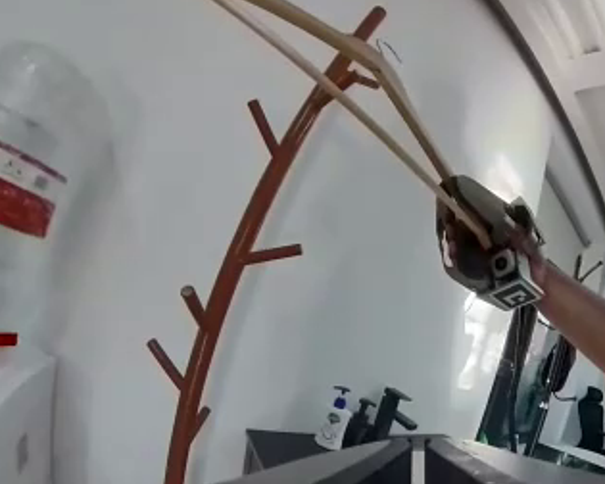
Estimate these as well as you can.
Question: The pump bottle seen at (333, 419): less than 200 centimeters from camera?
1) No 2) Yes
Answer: 2

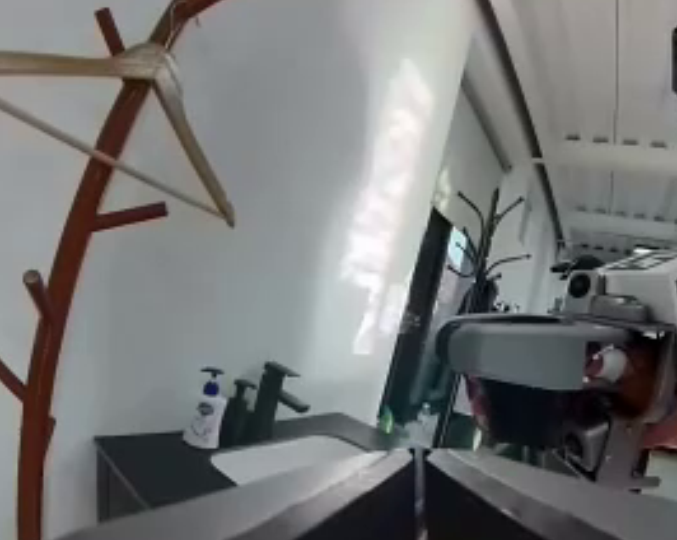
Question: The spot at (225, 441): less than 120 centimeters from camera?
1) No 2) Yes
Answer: 2

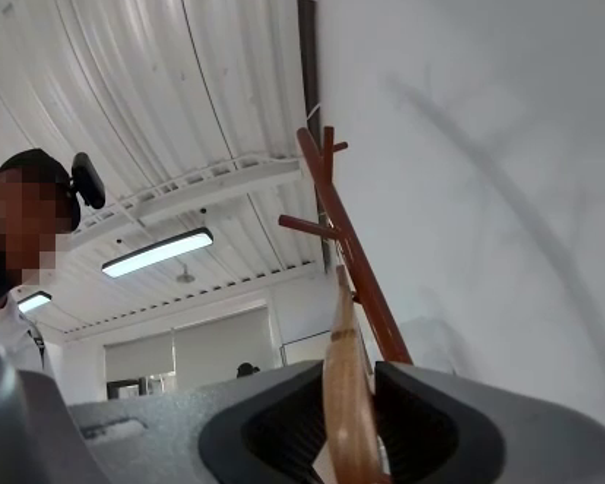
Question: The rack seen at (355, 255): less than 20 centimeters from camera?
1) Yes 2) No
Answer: 2

